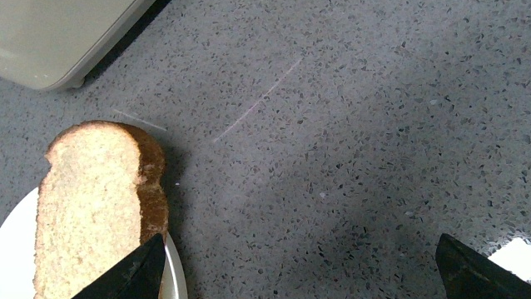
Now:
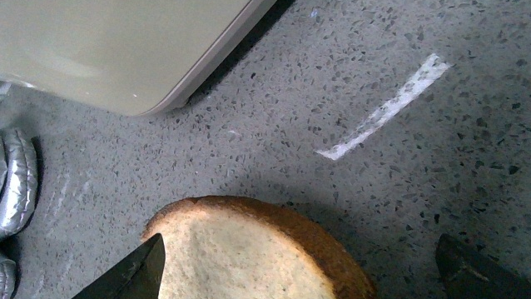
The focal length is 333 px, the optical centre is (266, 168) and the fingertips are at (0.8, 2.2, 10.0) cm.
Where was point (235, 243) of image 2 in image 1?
[99, 141]
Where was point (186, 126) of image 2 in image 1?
[81, 100]
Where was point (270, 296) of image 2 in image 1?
[115, 162]
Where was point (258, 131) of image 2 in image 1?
[127, 98]
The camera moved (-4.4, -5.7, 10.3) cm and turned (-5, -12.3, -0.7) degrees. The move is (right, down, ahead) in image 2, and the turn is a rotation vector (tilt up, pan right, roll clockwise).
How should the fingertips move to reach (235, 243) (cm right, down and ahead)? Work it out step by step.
In image 1: (99, 141)
Lens distortion: small
With the camera's turn undone = (99, 141) rotated by (5, 12.3, 0.7) degrees = (180, 113)
Disparity in y = 113 - 243 = -130 px
Pixels from centre = 113 - 168 = -55 px
Depth = (focal length * move down - pixels from centre * move ahead) / disparity = (333 * (-5.7) - (-55) * 10.3) / (-130) = (-1898.1 - (-566.5)) / (-130) = -1331.6 / (-130) = 10.2 cm
Right of the camera = (x - centre x) * depth / focal length = (235 - 266) * 10.2 / 333 = -0.9 cm
Down from the camera = (y - centre y) * depth / focal length = (243 - 168) * 10.2 / 333 = 2.3 cm
From the fingertips = (right, down, depth) - fingertips = (-0.9, 2.3, 10.2) - (0.8, 2.2, 10.0) = (-1.7, 0.1, 0.2) cm
Between the fingers? yes
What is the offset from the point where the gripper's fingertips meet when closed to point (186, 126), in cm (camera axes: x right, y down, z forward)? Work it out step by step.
In image 1: (81, 100)
Lens distortion: small
With the camera's turn undone = (81, 100) rotated by (5, 12.3, 0.7) degrees = (164, 75)
Disparity in y = 75 - 126 = -51 px
Pixels from centre = 75 - 168 = -93 px
Depth = (focal length * move down - pixels from centre * move ahead) / disparity = (333 * (-5.7) - (-93) * 10.3) / (-51) = (-1898.1 - (-957.9)) / (-51) = -940.2 / (-51) = 18.4 cm
Right of the camera = (x - centre x) * depth / focal length = (186 - 266) * 18.4 / 333 = -4.4 cm
Down from the camera = (y - centre y) * depth / focal length = (126 - 168) * 18.4 / 333 = -2.3 cm
From the fingertips = (right, down, depth) - fingertips = (-4.4, -2.3, 18.4) - (0.8, 2.2, 10.0) = (-5.2, -4.5, 8.4) cm
Between the fingers? no
